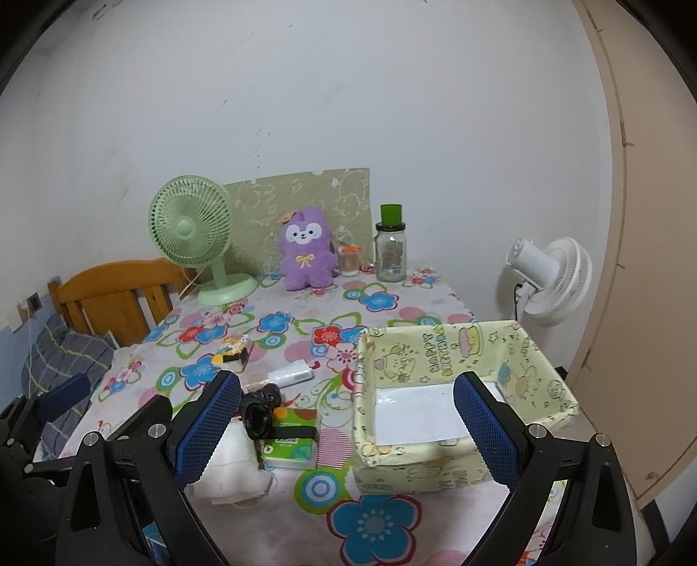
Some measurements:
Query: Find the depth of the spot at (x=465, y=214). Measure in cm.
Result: 72.4 centimeters
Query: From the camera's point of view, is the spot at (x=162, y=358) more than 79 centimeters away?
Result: no
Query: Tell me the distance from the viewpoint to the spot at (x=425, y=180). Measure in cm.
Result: 68.0 centimeters
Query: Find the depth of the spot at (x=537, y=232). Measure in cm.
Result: 74.7 centimeters
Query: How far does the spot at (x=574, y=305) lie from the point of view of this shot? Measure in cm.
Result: 52.1 centimeters
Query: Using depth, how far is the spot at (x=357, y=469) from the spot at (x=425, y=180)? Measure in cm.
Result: 71.8 centimeters
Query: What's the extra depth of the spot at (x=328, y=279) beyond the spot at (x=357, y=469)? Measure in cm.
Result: 47.6 centimeters
